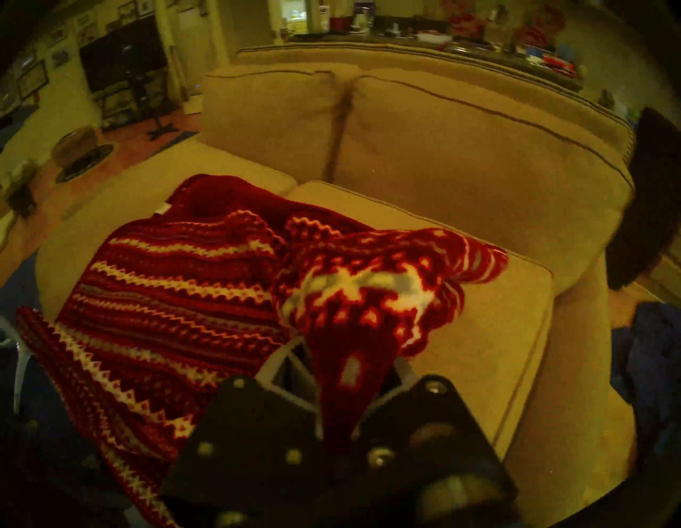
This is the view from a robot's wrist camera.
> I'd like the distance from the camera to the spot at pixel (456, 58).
Approx. 58.5 cm
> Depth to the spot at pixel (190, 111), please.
Approx. 325.6 cm
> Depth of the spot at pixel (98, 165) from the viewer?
Approx. 250.2 cm
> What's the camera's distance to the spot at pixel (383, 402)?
Approx. 7.2 cm
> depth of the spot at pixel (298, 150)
Approx. 68.6 cm
